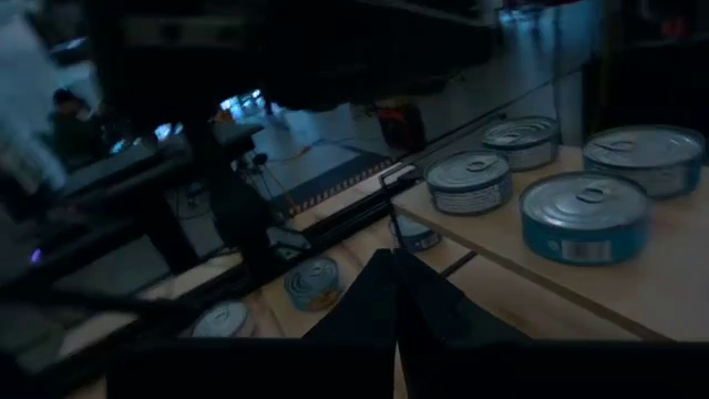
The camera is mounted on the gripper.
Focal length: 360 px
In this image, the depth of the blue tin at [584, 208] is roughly 10.4 inches.
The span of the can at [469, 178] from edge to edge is 3.0 inches.
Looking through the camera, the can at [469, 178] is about 13.9 inches away.
